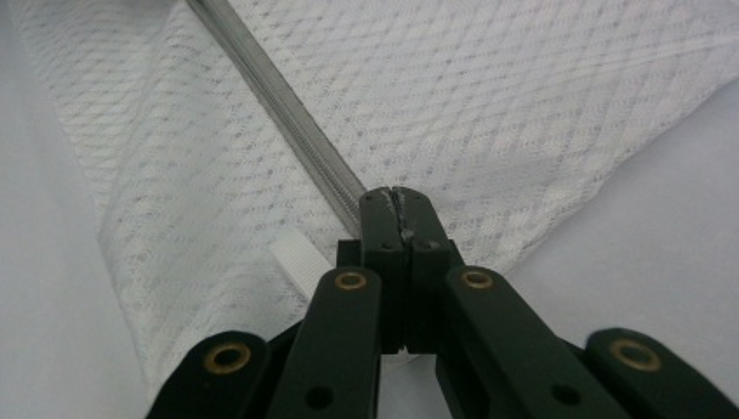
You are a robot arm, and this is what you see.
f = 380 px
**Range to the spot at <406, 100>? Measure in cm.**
about 13.2 centimetres

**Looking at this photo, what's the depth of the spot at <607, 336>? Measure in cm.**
about 5.8 centimetres

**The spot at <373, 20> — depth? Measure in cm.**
about 15.2 centimetres

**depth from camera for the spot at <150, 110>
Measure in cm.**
about 12.9 centimetres

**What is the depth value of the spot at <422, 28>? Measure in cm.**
about 14.7 centimetres

